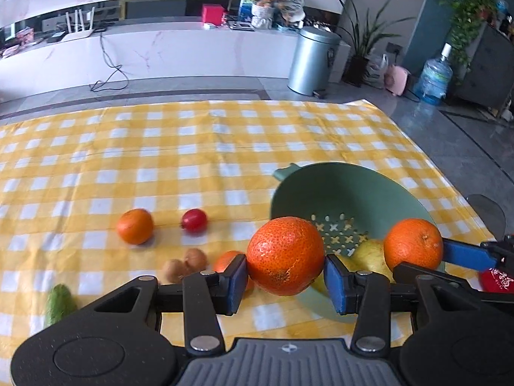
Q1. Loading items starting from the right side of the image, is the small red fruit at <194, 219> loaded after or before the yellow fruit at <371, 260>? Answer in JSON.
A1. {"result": "after"}

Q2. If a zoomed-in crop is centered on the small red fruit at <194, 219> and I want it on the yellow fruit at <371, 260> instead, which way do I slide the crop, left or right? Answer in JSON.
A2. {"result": "right"}

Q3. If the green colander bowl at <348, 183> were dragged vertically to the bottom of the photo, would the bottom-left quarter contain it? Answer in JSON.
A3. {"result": "no"}

